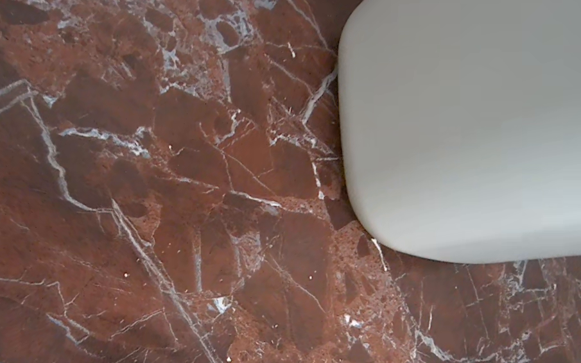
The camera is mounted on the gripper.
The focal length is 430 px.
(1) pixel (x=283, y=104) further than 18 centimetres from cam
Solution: yes
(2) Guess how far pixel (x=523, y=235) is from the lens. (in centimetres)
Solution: 30.2 centimetres
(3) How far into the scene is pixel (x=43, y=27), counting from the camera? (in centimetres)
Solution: 24.4 centimetres
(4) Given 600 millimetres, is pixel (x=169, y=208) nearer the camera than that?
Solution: yes
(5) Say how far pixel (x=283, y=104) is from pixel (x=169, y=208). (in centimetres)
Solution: 12.9 centimetres
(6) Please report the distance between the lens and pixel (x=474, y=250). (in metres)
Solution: 0.342 metres
